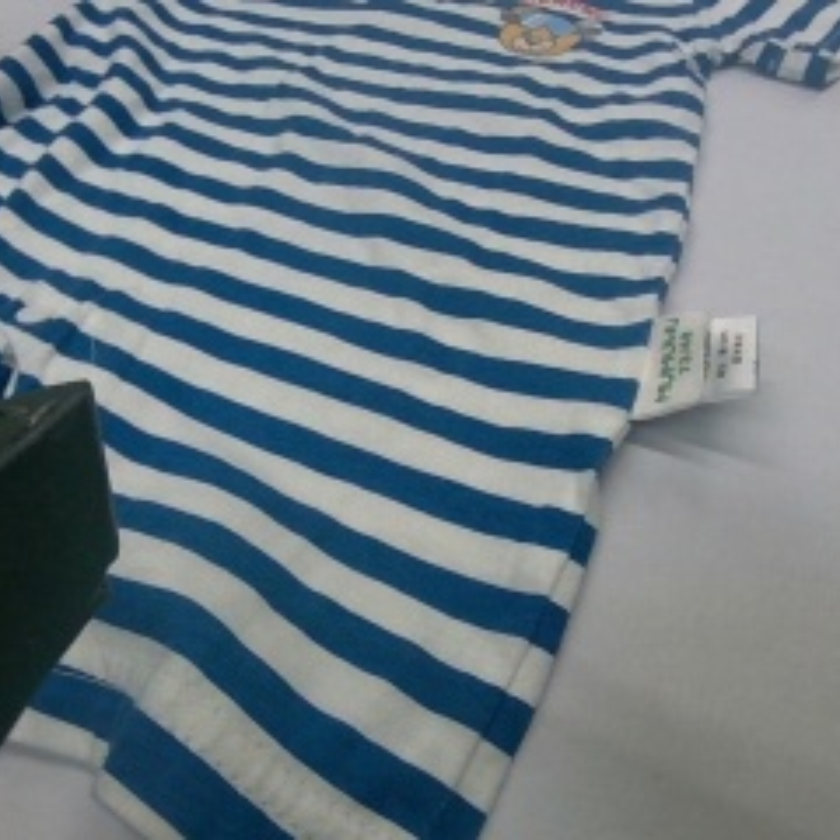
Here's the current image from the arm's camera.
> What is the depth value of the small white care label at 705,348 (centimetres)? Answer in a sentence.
The small white care label at 705,348 appears at a camera distance of 17 centimetres.
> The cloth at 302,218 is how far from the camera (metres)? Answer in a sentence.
Looking through the camera, the cloth at 302,218 is about 0.23 metres away.
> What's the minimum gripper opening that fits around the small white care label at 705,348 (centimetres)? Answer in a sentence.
The width of the small white care label at 705,348 is 2 centimetres.
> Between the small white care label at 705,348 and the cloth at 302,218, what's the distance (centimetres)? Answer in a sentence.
Between the small white care label at 705,348 and the cloth at 302,218, the distance is 12 centimetres.
